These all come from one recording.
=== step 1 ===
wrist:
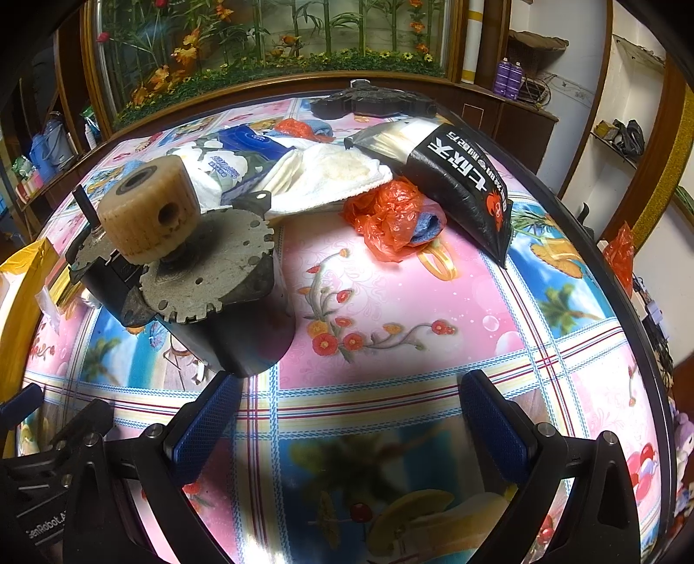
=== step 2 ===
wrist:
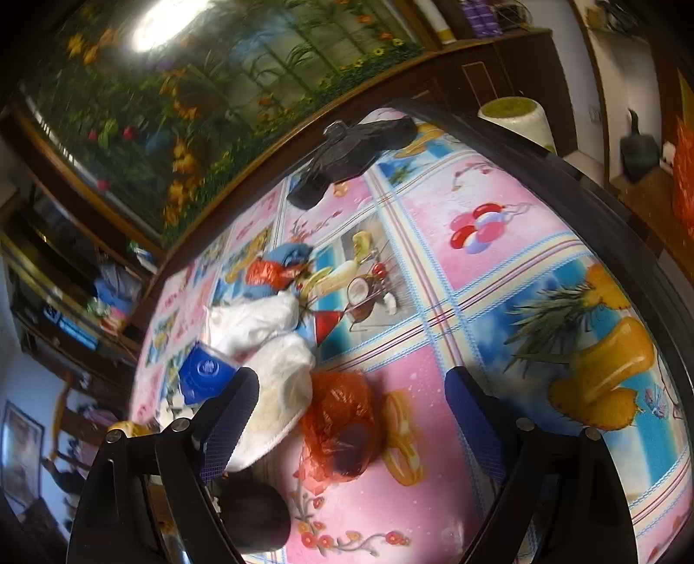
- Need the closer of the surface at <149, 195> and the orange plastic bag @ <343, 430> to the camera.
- Going with the orange plastic bag @ <343, 430>.
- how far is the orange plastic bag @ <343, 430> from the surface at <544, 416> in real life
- Straight line: 9.2 centimeters.
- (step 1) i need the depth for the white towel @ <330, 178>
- About 13.3 centimeters.
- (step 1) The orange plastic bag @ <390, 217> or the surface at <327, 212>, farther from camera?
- The surface at <327, 212> lies farther out.
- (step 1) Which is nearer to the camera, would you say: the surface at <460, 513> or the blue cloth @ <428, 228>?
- The surface at <460, 513>.
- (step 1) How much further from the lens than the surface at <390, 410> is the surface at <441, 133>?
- Around 3.6 centimeters deeper.
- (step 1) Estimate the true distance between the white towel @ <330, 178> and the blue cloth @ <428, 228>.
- About 6.0 centimeters apart.
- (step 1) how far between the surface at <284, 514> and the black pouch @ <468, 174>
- Approximately 19.8 centimeters.
